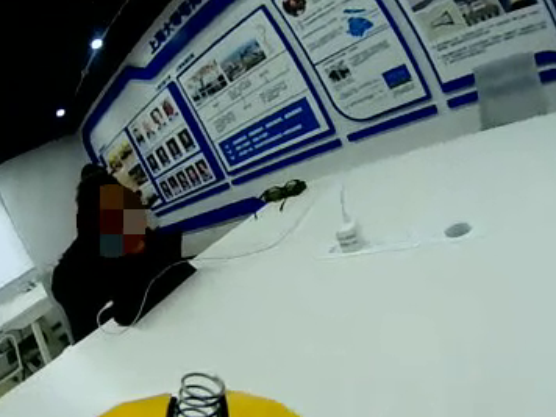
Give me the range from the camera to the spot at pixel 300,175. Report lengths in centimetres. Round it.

268 centimetres

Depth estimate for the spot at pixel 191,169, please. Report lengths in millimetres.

3337 millimetres

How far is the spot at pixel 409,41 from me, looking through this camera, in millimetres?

1745 millimetres

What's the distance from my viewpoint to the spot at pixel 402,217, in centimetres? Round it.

54 centimetres

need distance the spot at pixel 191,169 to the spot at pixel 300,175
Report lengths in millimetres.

1274 millimetres

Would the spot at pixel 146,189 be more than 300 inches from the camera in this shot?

nope

